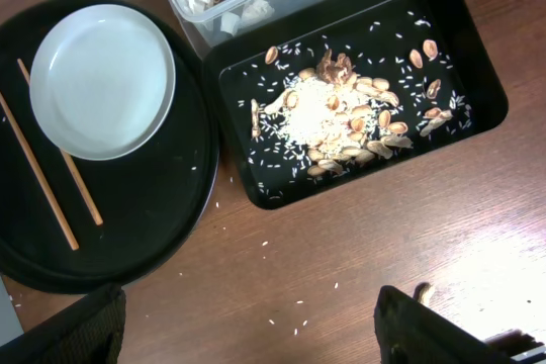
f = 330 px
**So is the black bin tray at (478, 106) left of the fingers, or right of them?**
I'm going with right.

**After a 70 cm push forward along its pointing axis, is the end effector still shy of the black bin tray at (478, 106)? (yes/no)**
No

